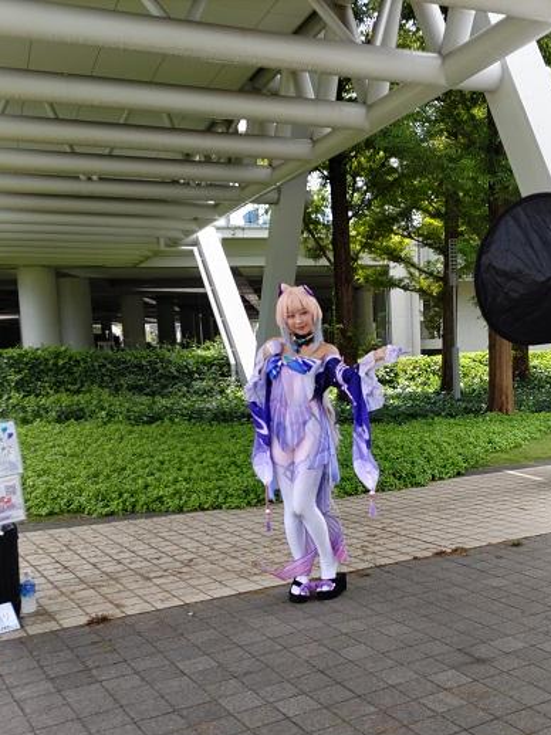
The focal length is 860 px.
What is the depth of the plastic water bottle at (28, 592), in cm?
582.0
